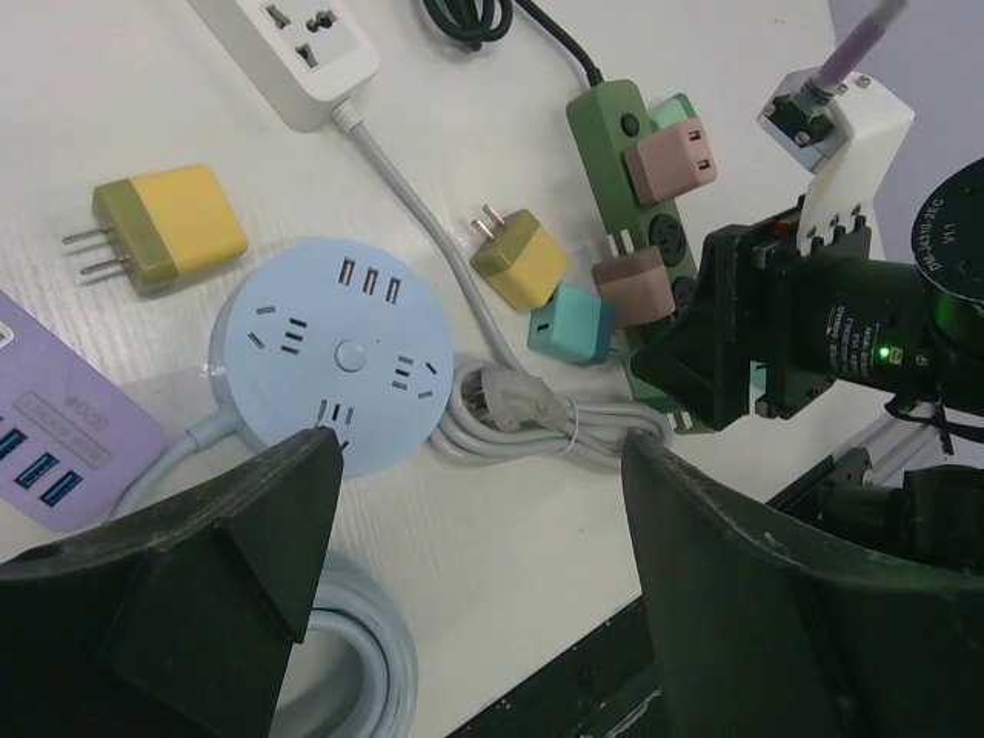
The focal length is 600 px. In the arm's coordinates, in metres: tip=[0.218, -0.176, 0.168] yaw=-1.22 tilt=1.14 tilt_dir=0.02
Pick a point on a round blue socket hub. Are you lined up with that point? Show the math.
Round blue socket hub: pixel (332, 337)
Where the gripper would land if it went straight down: (292, 447)
Error right in the picture ≈ 0.007 m
Error up in the picture ≈ 0.048 m
Picture right, in the arm's axes = (cos(yaw), sin(yaw)) = (cos(-1.22), sin(-1.22)) = (0.344, -0.939)
Picture up, in the arm's axes = (-sin(yaw), cos(yaw)) = (0.939, 0.344)
Move = error right × picture right + error up × picture up = 0.007 × (0.344, -0.939) + 0.048 × (0.939, 0.344) = (0.047, 0.010) m
Goal = tip + move = (0.218, -0.176) + (0.047, 0.010) = (0.265, -0.166) m
Distance to move = √(0.047² + 0.010²) = 0.048 m
Lined up (within 0.02 m)? 0.048 ≥ 0.02, so no
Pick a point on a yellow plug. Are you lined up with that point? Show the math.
Yellow plug: pixel (169, 223)
Where the gripper would land if it went straight down: (292, 447)
Error right in the picture ≈ -0.061 m
Error up in the picture ≈ 0.085 m
Picture right, in the arm's axes = (cos(yaw), sin(yaw)) = (cos(-1.22), sin(-1.22)) = (0.344, -0.939)
Picture up, in the arm's axes = (-sin(yaw), cos(yaw)) = (0.939, 0.344)
Move = error right × picture right + error up × picture up = -0.061 × (0.344, -0.939) + 0.085 × (0.939, 0.344) = (0.059, 0.087) m
Goal = tip + move = (0.218, -0.176) + (0.059, 0.087) = (0.277, -0.089) m
Distance to move = √(0.059² + 0.087²) = 0.105 m
Lined up (within 0.02 m)? 0.105 ≥ 0.02, so no
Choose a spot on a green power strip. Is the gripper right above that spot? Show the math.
Green power strip: pixel (609, 119)
Where the gripper would land if it went straight down: (292, 447)
Error right in the picture ≈ 0.181 m
Error up in the picture ≈ 0.214 m
Picture right, in the arm's axes = (cos(yaw), sin(yaw)) = (cos(-1.22), sin(-1.22)) = (0.344, -0.939)
Picture up, in the arm's axes = (-sin(yaw), cos(yaw)) = (0.939, 0.344)
Move = error right × picture right + error up × picture up = 0.181 × (0.344, -0.939) + 0.214 × (0.939, 0.344) = (0.263, -0.096) m
Goal = tip + move = (0.218, -0.176) + (0.263, -0.096) = (0.481, -0.272) m
Distance to move = √(0.263² + (-0.096)²) = 0.280 m
Lined up (within 0.02 m)? 0.280 ≥ 0.02, so no
